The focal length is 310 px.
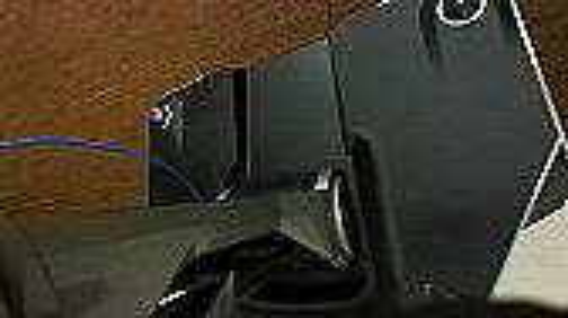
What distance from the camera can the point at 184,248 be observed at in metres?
0.182

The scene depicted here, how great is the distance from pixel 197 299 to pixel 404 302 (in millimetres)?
328

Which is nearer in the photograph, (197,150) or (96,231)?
(96,231)

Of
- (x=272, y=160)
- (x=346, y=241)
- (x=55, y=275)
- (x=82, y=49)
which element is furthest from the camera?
(x=82, y=49)

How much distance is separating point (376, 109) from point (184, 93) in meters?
0.390

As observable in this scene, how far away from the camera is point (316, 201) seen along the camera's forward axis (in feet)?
1.103

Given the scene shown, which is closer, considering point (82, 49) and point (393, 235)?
point (393, 235)

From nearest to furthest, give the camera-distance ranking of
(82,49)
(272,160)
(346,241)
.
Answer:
(346,241)
(272,160)
(82,49)

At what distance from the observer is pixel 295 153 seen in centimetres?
50.1

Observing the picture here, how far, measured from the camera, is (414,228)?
15.06 inches

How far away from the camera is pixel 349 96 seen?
44.5 centimetres

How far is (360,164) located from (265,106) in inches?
8.83

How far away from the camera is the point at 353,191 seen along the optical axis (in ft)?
1.345

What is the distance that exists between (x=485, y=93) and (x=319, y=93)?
0.232m

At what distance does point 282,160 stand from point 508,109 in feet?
1.031

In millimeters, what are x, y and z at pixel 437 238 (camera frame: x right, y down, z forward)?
(189, 98, 374)

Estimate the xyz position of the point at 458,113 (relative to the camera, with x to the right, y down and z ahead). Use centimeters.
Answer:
(22.0, -5.8, 38.5)

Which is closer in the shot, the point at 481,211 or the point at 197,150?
the point at 481,211

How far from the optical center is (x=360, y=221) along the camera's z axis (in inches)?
15.67

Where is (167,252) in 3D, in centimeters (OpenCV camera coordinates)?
(-6.5, 5.3, 17.2)

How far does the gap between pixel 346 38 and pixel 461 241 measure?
32.2 centimetres

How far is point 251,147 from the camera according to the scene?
1.813ft

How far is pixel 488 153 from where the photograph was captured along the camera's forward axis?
362 mm
